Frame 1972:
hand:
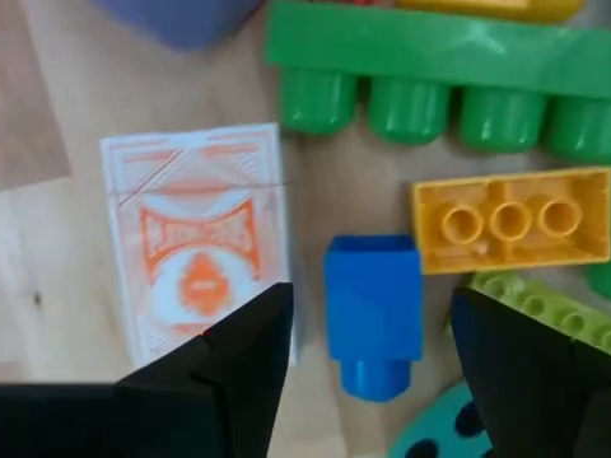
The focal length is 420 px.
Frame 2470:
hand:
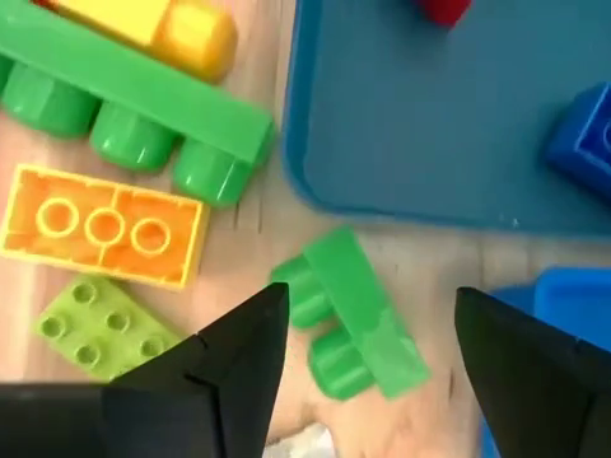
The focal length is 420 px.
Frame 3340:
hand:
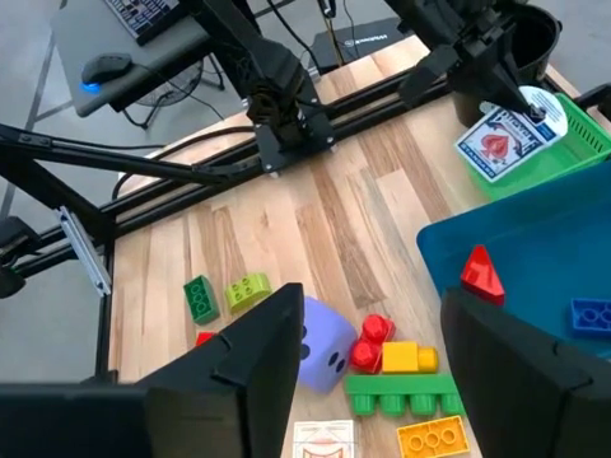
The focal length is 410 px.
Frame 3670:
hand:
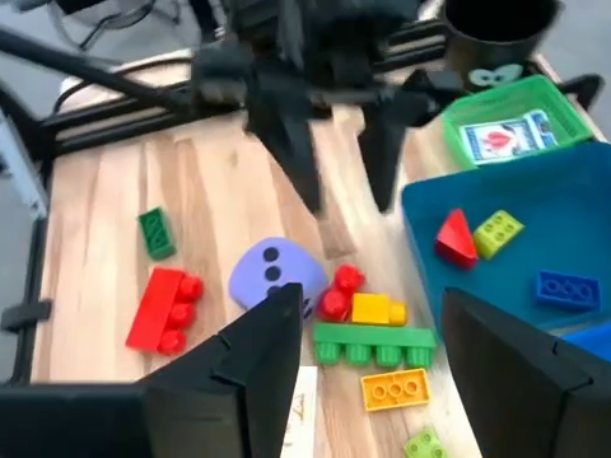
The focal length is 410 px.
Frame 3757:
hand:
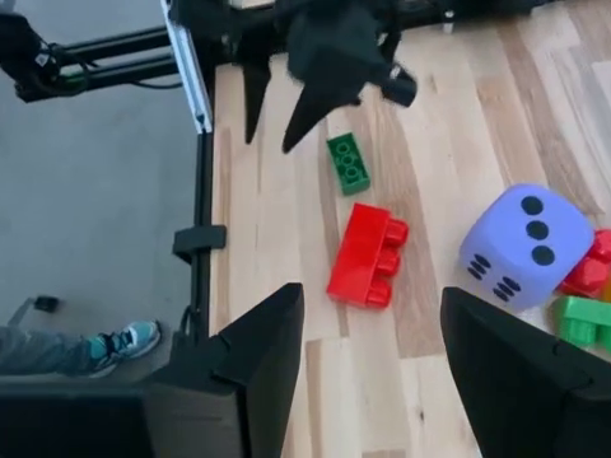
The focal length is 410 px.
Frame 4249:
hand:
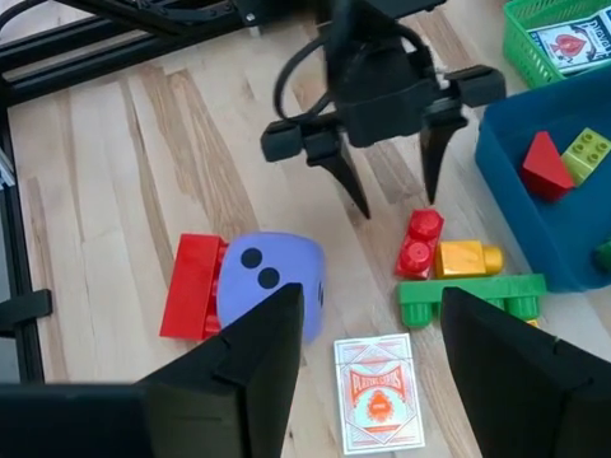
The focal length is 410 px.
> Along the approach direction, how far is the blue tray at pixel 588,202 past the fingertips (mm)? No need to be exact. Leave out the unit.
302
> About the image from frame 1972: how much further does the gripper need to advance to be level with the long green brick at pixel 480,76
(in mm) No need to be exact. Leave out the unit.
38
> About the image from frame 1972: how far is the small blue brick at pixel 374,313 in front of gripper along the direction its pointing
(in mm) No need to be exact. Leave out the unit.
25
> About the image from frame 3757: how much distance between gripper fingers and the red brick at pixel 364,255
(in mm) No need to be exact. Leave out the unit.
281
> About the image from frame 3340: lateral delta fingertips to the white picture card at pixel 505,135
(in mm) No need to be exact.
right by 185
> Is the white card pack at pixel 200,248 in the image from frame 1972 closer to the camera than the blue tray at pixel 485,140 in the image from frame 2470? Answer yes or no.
yes
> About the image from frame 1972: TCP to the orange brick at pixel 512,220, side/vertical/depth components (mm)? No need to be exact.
right by 51, up by 9 and forward by 39
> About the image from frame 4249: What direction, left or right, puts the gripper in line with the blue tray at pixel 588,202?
right
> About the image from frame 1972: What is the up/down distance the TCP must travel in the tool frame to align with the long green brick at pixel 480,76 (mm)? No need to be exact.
up by 56
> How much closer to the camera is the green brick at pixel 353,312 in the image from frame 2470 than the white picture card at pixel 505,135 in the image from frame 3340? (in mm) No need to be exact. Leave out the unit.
318
